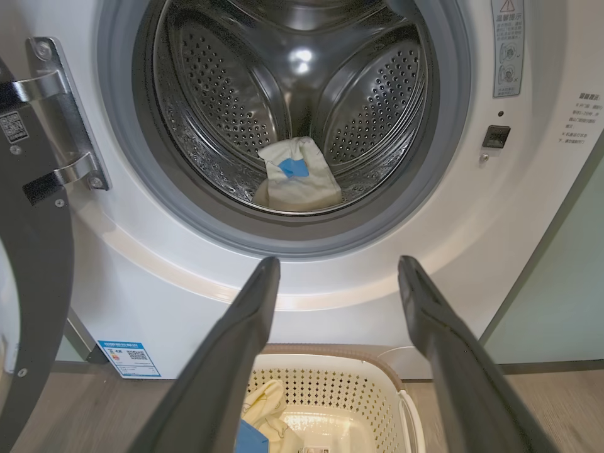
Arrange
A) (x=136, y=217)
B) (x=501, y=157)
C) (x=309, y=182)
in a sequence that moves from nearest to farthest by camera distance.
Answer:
(x=501, y=157)
(x=136, y=217)
(x=309, y=182)

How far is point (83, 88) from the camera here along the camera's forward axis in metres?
0.274

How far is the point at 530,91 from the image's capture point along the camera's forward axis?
0.242 meters

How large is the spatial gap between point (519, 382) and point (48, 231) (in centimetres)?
76.8

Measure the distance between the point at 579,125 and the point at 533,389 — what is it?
0.549m

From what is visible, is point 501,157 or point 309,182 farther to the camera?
point 309,182

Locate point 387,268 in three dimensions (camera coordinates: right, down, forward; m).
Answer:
(0.109, 0.055, 0.389)

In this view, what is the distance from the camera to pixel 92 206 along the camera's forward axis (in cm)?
34.9

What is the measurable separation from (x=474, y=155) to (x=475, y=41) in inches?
4.11

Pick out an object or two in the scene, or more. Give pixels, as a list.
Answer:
- steel drum (291, 95)

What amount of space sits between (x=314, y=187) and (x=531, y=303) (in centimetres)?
35.4

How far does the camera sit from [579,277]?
0.364 metres

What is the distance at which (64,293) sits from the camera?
31.6cm

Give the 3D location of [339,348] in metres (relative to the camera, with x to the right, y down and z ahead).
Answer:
(0.057, 0.188, 0.473)

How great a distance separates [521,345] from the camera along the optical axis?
0.467 metres

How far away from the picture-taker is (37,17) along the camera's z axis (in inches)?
9.51

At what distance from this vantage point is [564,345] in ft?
1.535

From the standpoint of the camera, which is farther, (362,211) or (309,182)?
(309,182)
